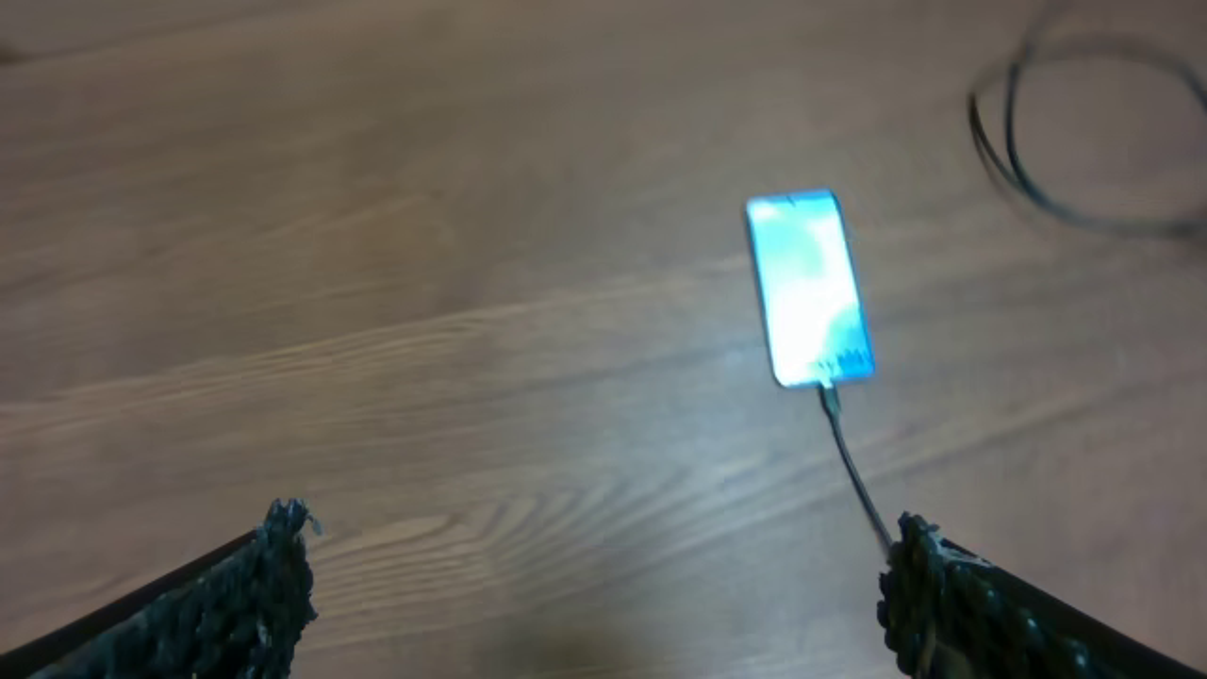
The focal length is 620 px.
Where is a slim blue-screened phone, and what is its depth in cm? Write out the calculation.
Position in the image: (819, 342)
Endpoints: (795, 195), (826, 385)
Apparent size = sqrt((826 - 795)^2 + (385 - 195)^2) = 193 px
Actual size ≈ 16.3 cm
Distance = focal length * actual size / apparent size = 620 * 16.3 / 193 = 52.4 cm
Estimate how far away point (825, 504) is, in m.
0.453
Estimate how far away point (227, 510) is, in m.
0.492
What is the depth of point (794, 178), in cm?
52.9
